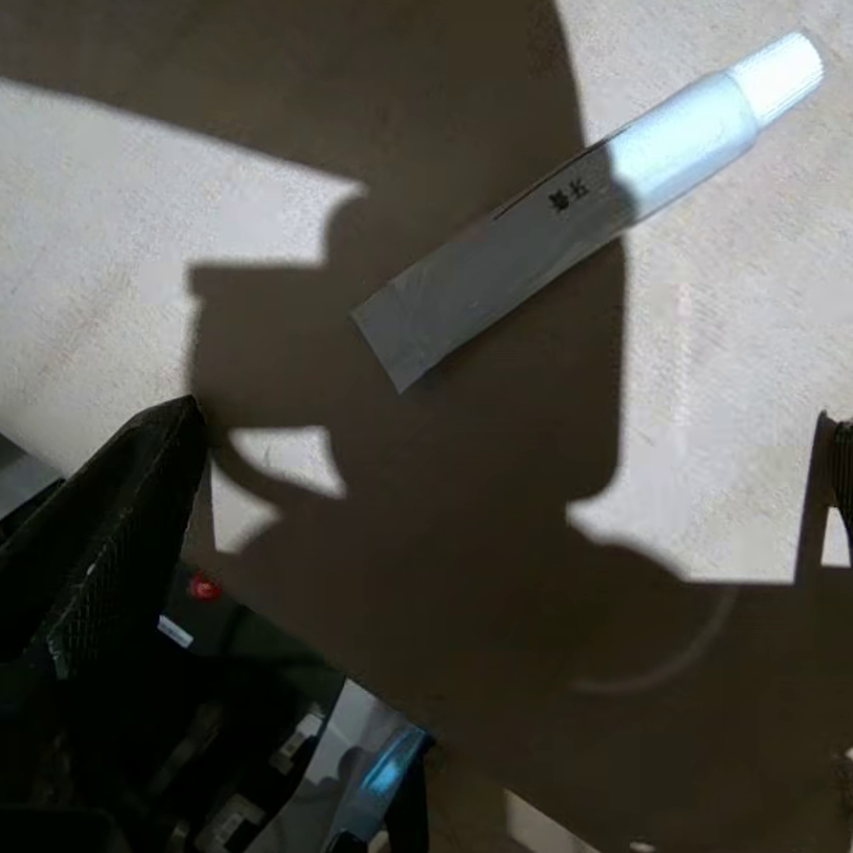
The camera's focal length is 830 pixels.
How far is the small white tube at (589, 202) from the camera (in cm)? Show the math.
Actual span ≈ 7.7 cm
Edge pixels: (373, 352), (814, 46)
Span in the image = √((814 - 373)² + (352 - 46)²) = 537 px
Distance from the camera = focal length × actual span / span in the image = 830 × 7.7 / 537 = 11.9 cm
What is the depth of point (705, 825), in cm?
14.4
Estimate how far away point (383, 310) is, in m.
0.125
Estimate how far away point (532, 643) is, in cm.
13.7
